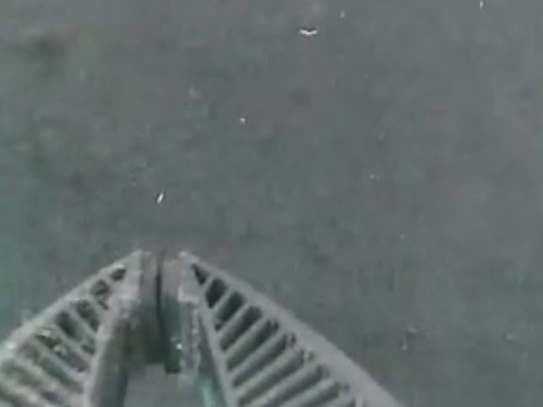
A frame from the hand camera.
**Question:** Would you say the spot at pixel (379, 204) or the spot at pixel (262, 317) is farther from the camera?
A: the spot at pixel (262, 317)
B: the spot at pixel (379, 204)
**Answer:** B

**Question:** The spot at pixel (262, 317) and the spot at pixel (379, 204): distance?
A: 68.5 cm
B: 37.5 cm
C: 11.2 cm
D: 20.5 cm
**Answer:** C

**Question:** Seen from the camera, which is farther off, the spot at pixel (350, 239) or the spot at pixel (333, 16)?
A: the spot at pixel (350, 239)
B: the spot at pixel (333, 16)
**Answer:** B

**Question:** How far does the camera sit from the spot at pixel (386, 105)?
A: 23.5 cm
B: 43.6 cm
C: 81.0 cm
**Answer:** A

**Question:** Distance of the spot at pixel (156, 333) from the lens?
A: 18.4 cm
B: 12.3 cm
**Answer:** B

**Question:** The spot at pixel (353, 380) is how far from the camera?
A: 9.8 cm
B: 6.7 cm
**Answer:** A

